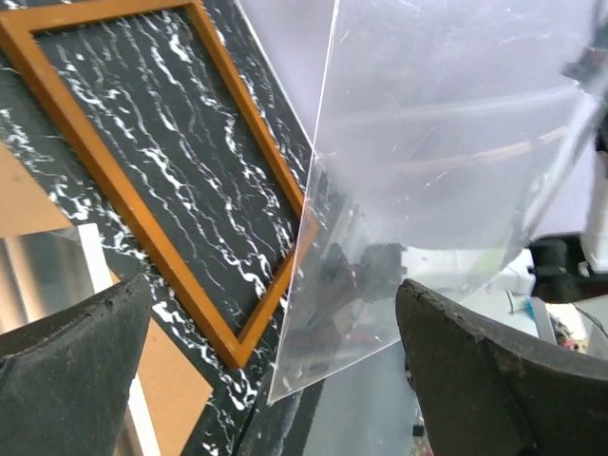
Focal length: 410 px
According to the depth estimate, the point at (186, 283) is 45.2 centimeters from the camera.
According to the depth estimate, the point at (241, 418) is 49.9 centimeters from the camera.
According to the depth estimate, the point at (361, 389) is 79.4 centimeters from the camera.
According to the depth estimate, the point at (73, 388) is 8.9 centimeters from the camera.
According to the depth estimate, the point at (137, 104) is 47.7 centimeters from the camera.
